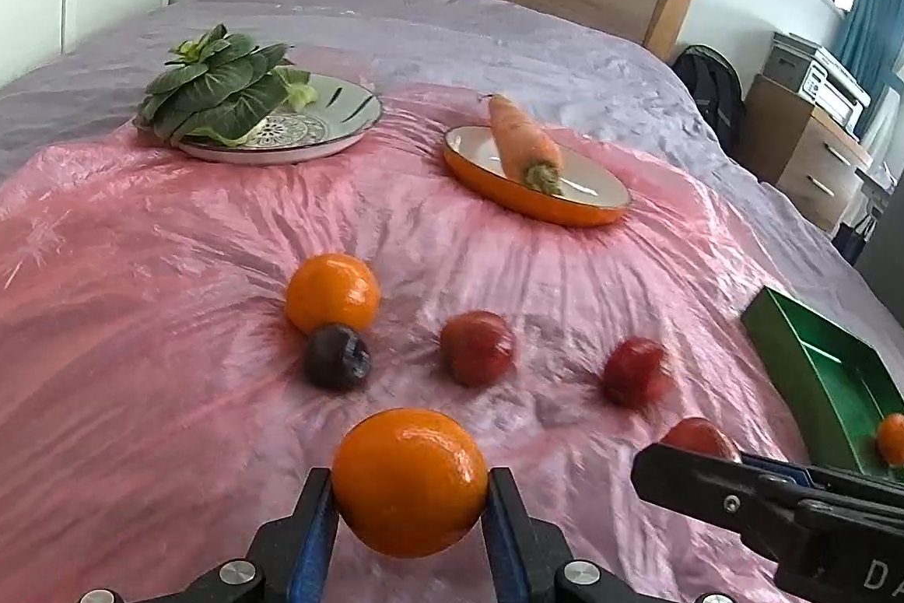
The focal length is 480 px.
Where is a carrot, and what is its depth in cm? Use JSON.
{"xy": [530, 158], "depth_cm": 32.9}
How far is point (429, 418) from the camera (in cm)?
11.0
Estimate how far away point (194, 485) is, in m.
0.139
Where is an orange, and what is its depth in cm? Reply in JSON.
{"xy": [409, 478], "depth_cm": 9.9}
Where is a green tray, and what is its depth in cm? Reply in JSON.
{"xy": [802, 362], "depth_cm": 23.2}
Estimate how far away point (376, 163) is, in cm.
32.8
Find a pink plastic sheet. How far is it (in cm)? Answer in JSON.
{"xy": [89, 404], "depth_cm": 14.3}
